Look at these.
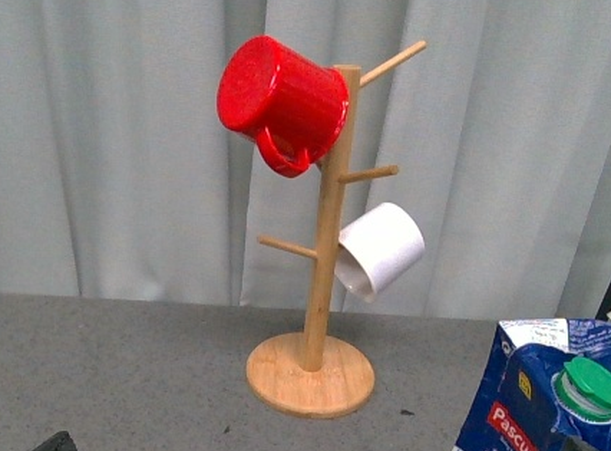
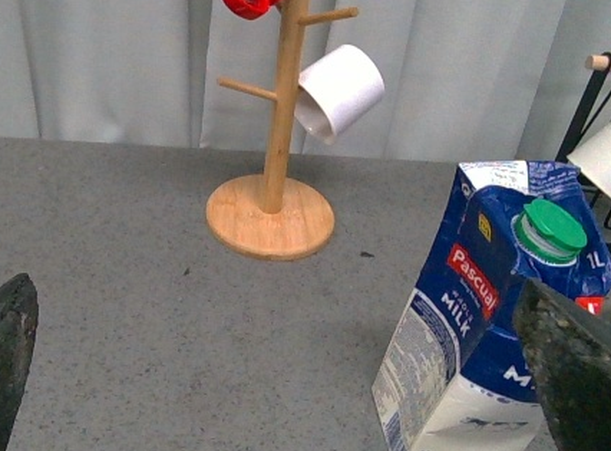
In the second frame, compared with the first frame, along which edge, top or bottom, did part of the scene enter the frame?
bottom
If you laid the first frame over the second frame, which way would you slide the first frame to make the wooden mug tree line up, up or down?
up
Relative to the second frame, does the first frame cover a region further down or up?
up
